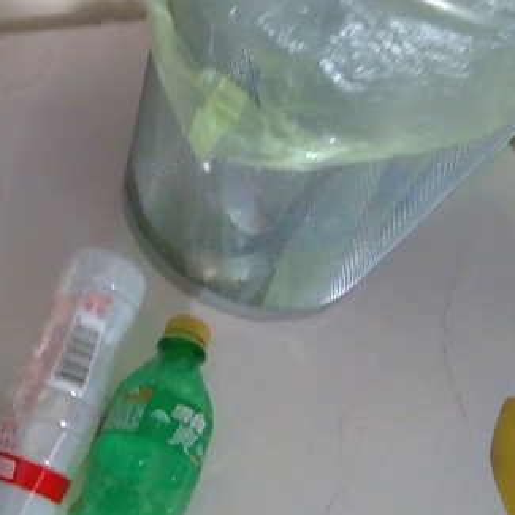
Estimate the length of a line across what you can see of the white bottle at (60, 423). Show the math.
Real size ≈ 4.9 cm
Endpoints: (4, 404), (93, 435)
Apparent size = sqrt((93 - 4)^2 + (435 - 404)^2) = 94 px
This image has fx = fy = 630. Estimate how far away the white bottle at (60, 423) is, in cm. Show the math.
Depth = focal length * real size / apparent size = 630 * 4.9 / 94 = 32.8 cm
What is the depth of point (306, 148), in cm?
30.0
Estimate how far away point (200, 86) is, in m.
0.305
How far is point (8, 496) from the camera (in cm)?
30.6
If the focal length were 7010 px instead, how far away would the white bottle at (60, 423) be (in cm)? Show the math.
Depth = focal length * real size / apparent size = 7010 * 4.9 / 94 = 365.4 cm
